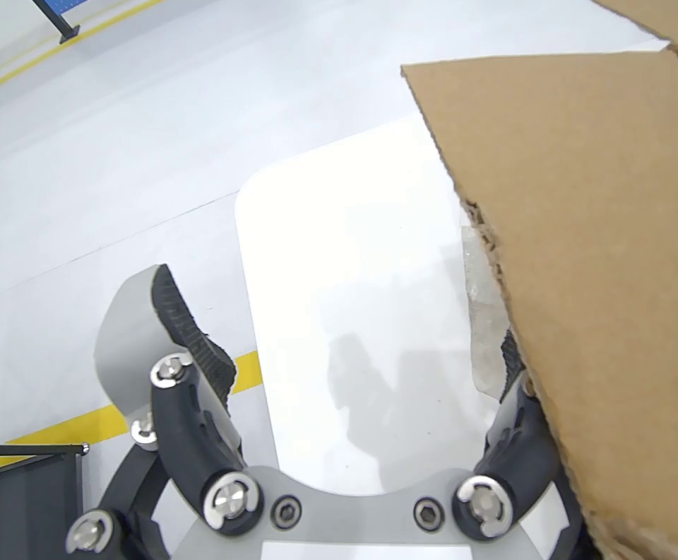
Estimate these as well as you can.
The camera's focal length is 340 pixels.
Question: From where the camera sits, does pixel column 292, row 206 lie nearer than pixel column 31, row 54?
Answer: Yes

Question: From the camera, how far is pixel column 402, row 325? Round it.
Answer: Approximately 0.3 m

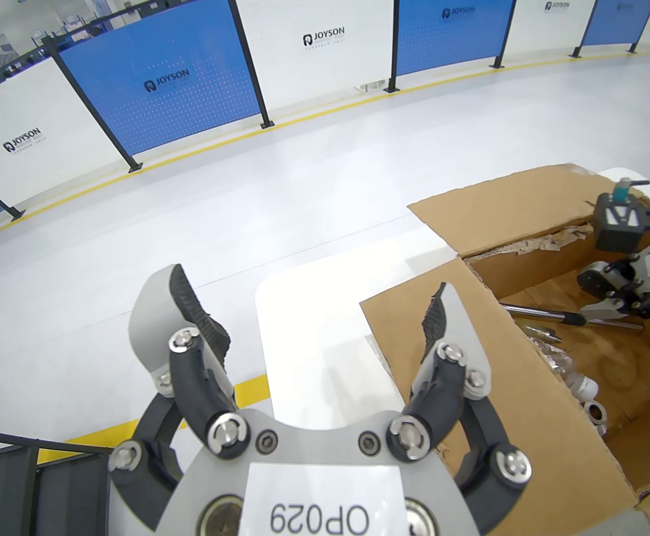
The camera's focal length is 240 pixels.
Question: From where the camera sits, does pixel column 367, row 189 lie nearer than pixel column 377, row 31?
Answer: Yes

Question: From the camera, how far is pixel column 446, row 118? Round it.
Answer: Approximately 2.1 m

